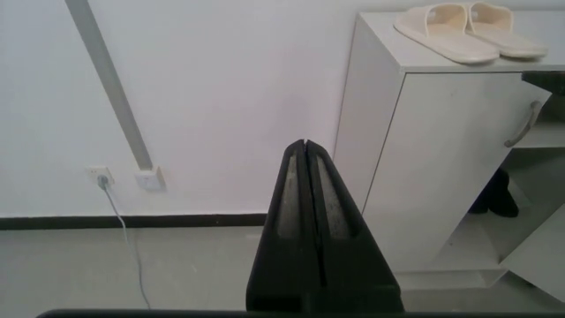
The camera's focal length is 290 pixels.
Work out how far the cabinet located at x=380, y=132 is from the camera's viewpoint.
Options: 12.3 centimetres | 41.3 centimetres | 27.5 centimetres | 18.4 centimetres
41.3 centimetres
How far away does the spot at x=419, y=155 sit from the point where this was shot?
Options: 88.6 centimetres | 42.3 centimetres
42.3 centimetres
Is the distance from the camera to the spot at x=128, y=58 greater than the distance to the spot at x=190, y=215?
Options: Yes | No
No
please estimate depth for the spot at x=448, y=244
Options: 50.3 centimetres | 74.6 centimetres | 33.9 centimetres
74.6 centimetres
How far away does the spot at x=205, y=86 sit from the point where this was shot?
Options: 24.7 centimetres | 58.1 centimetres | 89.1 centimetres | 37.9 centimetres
58.1 centimetres
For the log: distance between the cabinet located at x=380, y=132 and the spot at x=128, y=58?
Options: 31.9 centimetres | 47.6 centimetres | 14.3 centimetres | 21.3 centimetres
47.6 centimetres
